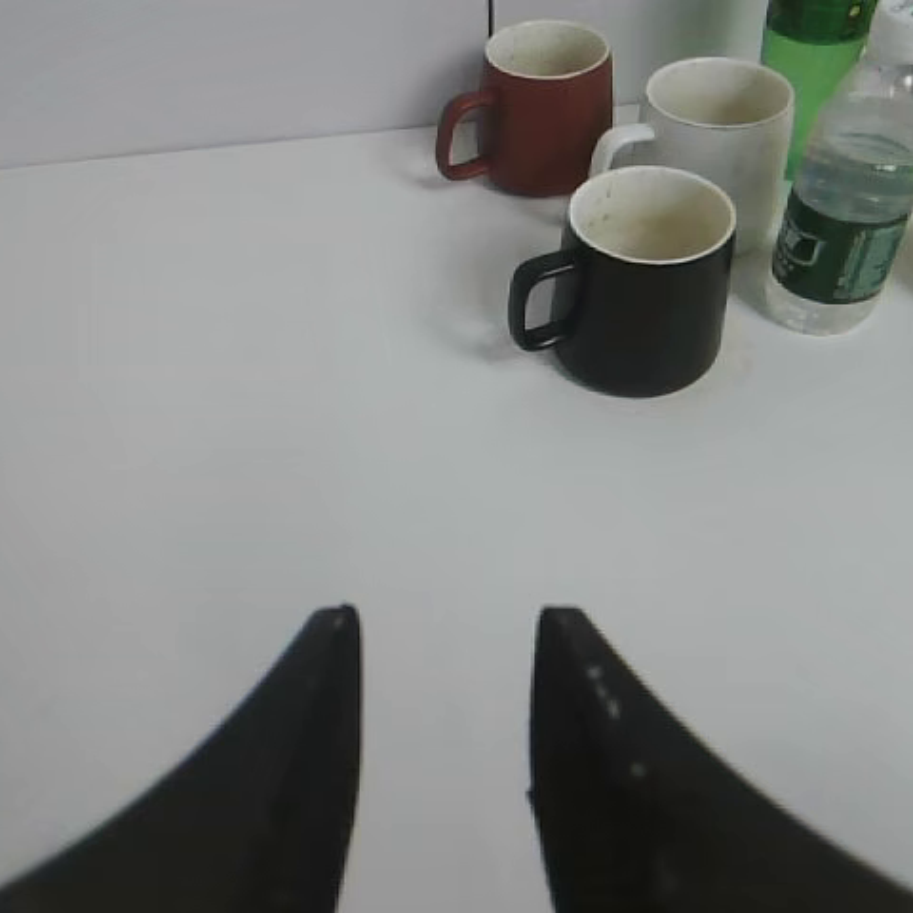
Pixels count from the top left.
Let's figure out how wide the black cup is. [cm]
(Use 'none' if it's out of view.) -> 10.1
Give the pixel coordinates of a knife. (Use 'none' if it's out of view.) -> none
